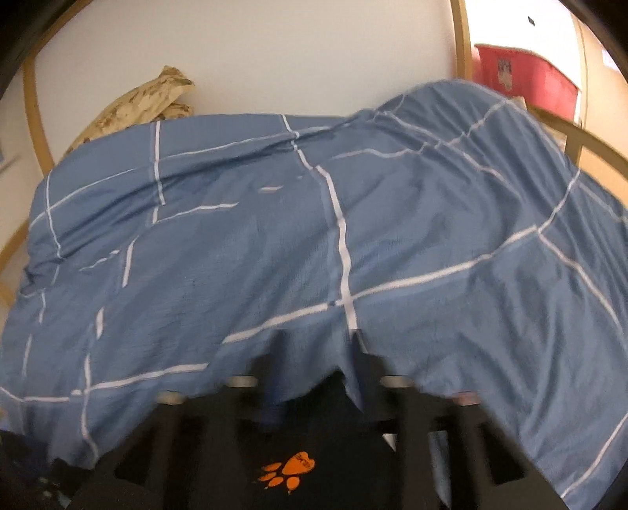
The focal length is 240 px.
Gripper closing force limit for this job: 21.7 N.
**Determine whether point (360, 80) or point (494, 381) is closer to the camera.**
point (494, 381)

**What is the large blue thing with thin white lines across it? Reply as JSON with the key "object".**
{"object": "blanket"}

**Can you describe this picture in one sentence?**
A black gripper with an orange paw print on it is in front of a bed covered by a blue blanket with white lines, with a tan patterned item and a red container behind it.

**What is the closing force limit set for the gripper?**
The gripper's closing force limit is 21.7 N.

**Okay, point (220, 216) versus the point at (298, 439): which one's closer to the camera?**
point at (298, 439)

